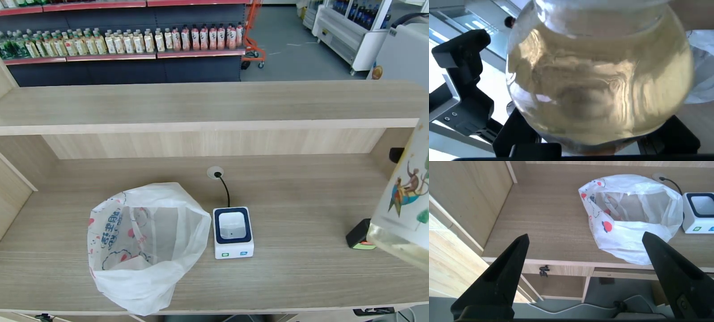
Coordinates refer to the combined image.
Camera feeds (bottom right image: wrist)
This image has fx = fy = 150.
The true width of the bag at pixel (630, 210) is 29.2 cm.
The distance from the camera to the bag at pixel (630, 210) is 49.3 cm.
